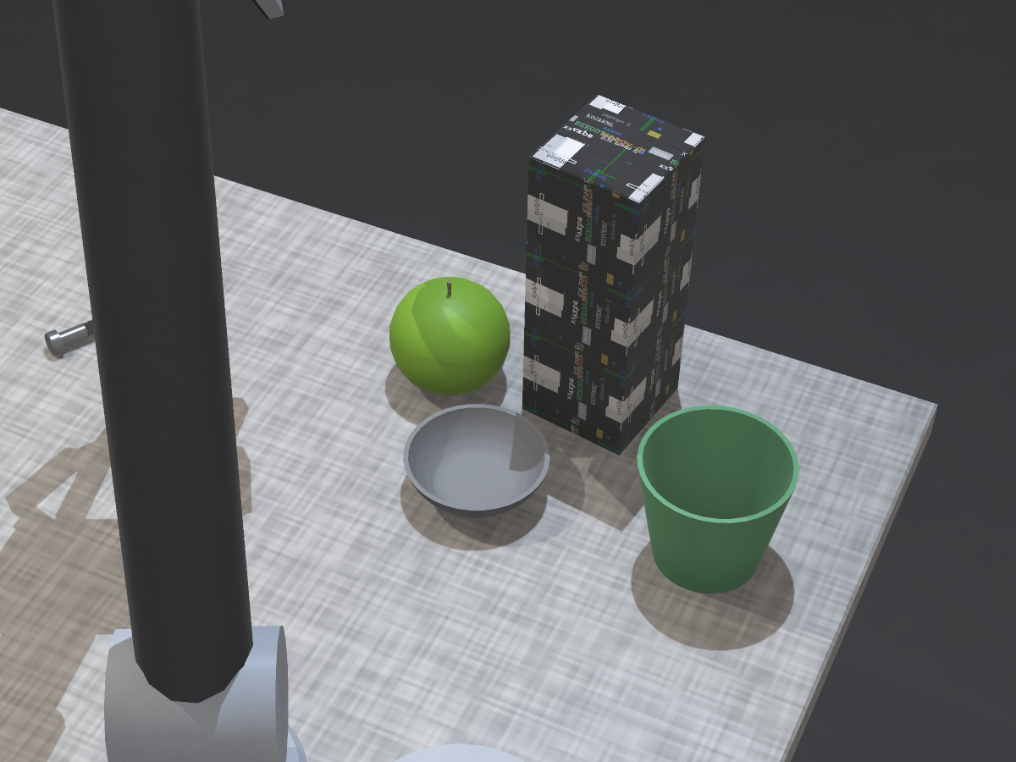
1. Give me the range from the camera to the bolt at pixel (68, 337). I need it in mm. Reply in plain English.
Approximately 1206 millimeters.
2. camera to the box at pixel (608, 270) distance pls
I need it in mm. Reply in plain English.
It's roughly 1058 millimeters from the lens.
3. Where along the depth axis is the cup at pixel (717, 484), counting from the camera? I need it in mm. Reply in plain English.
Depth: 1103 millimeters.
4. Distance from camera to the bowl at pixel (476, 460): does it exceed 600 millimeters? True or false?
true
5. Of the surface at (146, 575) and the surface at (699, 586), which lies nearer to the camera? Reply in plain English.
Pretty sure it's the surface at (146, 575).
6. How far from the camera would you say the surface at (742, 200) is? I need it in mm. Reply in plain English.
Looks like 2420 millimeters.
